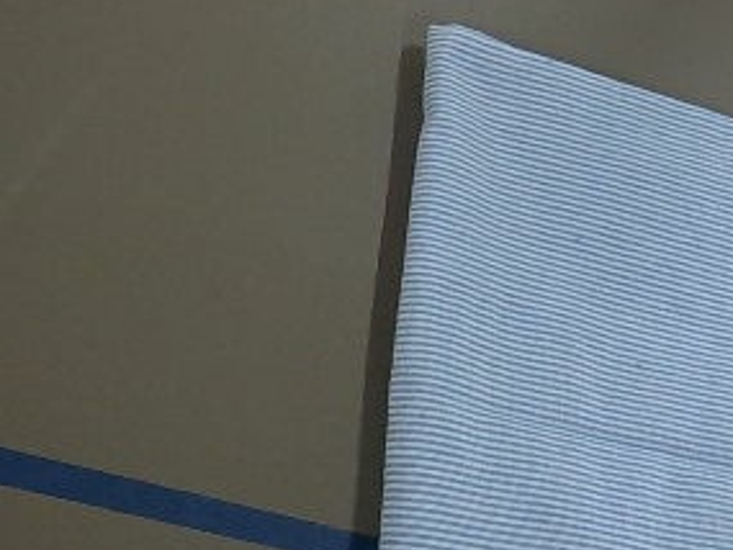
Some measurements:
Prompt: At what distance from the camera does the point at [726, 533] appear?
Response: It's roughly 430 millimeters from the lens.

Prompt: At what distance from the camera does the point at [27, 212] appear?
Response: It's roughly 358 millimeters from the lens.

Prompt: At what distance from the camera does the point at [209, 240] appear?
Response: It's roughly 380 millimeters from the lens.

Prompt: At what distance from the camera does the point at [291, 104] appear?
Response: It's roughly 404 millimeters from the lens.

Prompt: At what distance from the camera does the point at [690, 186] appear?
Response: It's roughly 464 millimeters from the lens.

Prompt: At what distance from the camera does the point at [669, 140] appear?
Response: It's roughly 465 millimeters from the lens.

